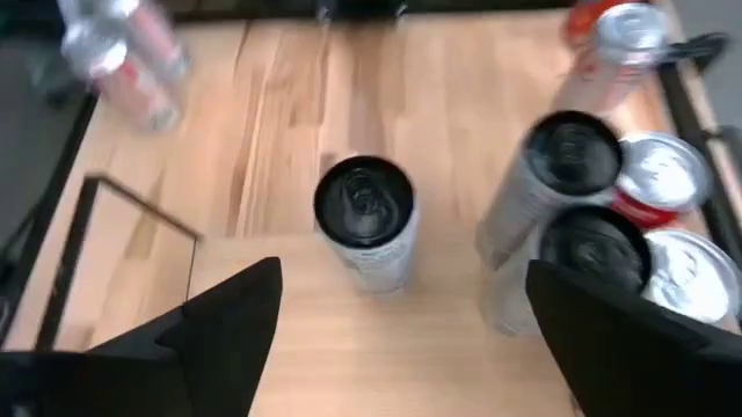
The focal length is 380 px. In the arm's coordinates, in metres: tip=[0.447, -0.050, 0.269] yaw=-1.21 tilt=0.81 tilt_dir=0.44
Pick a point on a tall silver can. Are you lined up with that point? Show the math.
Tall silver can: at (624, 51)
Where the gripper would land if lowered vertically: (412, 348)
Error right in the image ≈ 0.196 m
Error up in the image ≈ 0.241 m
Image right, in the arm's axes = (cos(yaw), sin(yaw)) = (cos(-1.21), sin(-1.21)) = (0.353, -0.936)
Image up, in the arm's axes = (-sin(yaw), cos(yaw)) = (0.936, 0.353)
Move = error right × image right + error up × image up = 0.196 × (0.353, -0.936) + 0.241 × (0.936, 0.353) = (0.295, -0.098) m
Goal = tip + move = (0.447, -0.050) + (0.295, -0.098) = (0.742, -0.148) m
Distance to move = √(0.295² + (-0.098)²) = 0.311 m
Lined up (within 0.02 m)? 0.311 ≥ 0.02, so no
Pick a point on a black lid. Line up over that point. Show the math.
Black lid: at (573, 150)
Where the gripper would land if lowered vertically: (412, 348)
Error right in the image ≈ 0.090 m
Error up in the image ≈ 0.089 m
Image right, in the arm's axes = (cos(yaw), sin(yaw)) = (cos(-1.21), sin(-1.21)) = (0.353, -0.936)
Image up, in the arm's axes = (-sin(yaw), cos(yaw)) = (0.936, 0.353)
Move = error right × image right + error up × image up = 0.090 × (0.353, -0.936) + 0.089 × (0.936, 0.353) = (0.115, -0.053) m
Goal = tip + move = (0.447, -0.050) + (0.115, -0.053) = (0.562, -0.103) m
Distance to move = √(0.115² + (-0.053)²) = 0.127 m
Lined up to begin with (within 0.02 m)? 0.127 ≥ 0.02, so no
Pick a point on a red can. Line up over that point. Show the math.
Red can: at (663, 184)
Where the gripper would land if lowered vertically: (412, 348)
Error right in the image ≈ 0.155 m
Error up in the image ≈ 0.083 m
Image right, in the arm's axes = (cos(yaw), sin(yaw)) = (cos(-1.21), sin(-1.21)) = (0.353, -0.936)
Image up, in the arm's axes = (-sin(yaw), cos(yaw)) = (0.936, 0.353)
Move = error right × image right + error up × image up = 0.155 × (0.353, -0.936) + 0.083 × (0.936, 0.353) = (0.132, -0.116) m
Goal = tip + move = (0.447, -0.050) + (0.132, -0.116) = (0.579, -0.166) m
Distance to move = √(0.132² + (-0.116)²) = 0.176 m
Lined up to begin with (within 0.02 m)? 0.176 ≥ 0.02, so no
